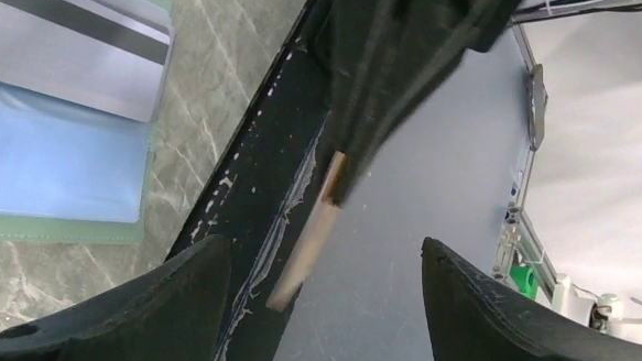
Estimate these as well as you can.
In camera coordinates, the white credit card at pixel (67, 48) has a depth of 24.4 centimeters.
To be in line with the white credit card at pixel (67, 48), the fingertips should slide 13.8 centimeters to the left.
